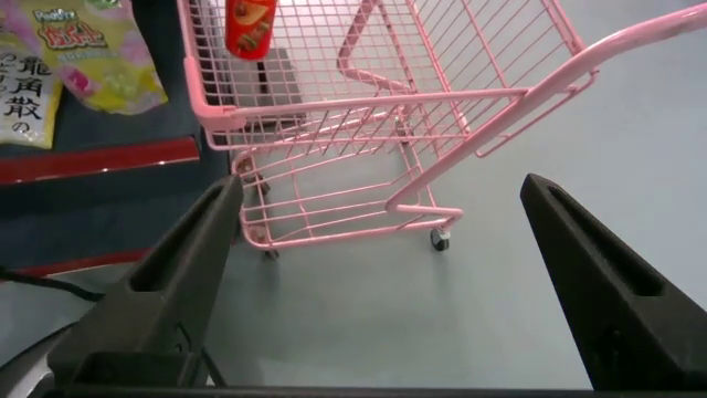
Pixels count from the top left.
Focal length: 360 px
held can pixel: Not visible
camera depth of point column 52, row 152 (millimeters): 545
